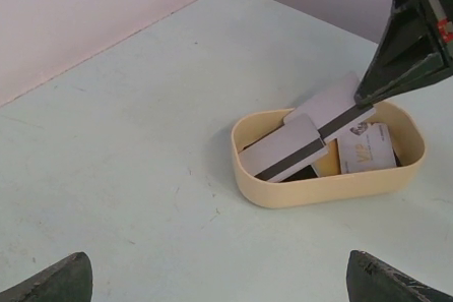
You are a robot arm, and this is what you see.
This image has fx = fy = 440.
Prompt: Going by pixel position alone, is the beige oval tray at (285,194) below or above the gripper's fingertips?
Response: Above

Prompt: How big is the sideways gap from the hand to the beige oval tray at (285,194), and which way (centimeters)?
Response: Right: 6.0 centimeters

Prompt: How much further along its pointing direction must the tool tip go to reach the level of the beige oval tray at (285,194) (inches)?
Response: 7.4 inches

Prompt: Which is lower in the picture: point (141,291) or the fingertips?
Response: Point (141,291)

